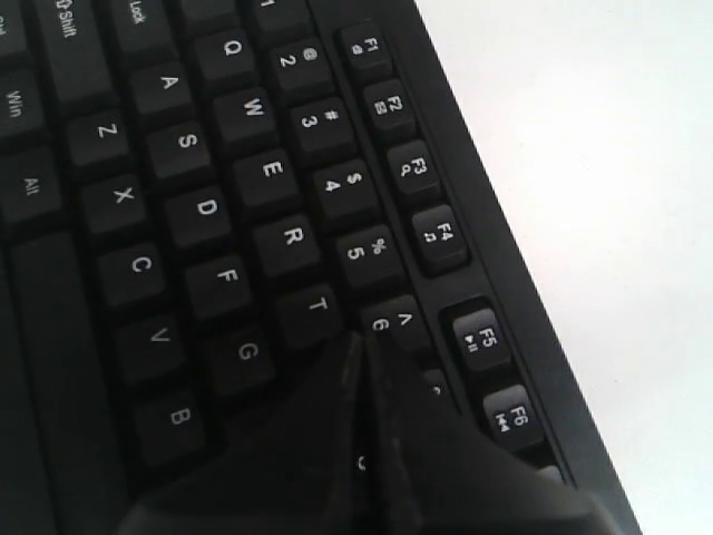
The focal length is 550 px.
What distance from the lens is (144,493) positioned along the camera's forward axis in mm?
126

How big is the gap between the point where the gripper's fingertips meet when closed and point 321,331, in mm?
22

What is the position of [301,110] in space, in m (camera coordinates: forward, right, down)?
(0.150, -0.015, -0.037)

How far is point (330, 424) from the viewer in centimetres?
7.7

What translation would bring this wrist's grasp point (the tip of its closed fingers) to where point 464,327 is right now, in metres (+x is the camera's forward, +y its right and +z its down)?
(0.016, 0.025, -0.013)

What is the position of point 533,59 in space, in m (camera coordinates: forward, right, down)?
(0.184, 0.059, -0.062)

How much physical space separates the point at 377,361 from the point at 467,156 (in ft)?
0.246

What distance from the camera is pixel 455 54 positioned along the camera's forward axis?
18.2cm

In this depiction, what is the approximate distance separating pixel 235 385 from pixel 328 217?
47mm

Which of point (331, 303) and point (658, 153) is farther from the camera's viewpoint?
point (658, 153)

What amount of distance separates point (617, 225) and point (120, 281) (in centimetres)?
14.4

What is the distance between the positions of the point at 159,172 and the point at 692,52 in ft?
0.580

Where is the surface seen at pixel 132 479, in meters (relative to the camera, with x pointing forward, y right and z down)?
(0.126, -0.051, 0.053)

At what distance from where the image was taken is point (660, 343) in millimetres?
163

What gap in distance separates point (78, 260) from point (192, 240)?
0.028m

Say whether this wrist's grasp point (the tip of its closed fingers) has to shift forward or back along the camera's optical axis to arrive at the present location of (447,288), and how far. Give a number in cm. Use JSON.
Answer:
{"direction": "forward", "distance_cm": 2.2}

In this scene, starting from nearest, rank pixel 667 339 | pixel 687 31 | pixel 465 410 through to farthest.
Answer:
pixel 465 410 → pixel 667 339 → pixel 687 31

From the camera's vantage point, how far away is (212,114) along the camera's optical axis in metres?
0.150

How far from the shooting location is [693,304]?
167 millimetres

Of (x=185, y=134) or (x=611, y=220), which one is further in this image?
(x=611, y=220)

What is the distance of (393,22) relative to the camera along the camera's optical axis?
16.2 centimetres

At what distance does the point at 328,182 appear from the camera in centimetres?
14.5

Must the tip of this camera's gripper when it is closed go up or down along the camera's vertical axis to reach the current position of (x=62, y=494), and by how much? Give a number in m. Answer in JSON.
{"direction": "down", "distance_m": 0.023}

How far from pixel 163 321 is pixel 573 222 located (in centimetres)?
12.3

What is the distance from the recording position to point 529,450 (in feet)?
0.428

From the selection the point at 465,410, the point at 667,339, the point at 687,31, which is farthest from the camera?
the point at 687,31

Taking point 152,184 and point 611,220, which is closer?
point 152,184
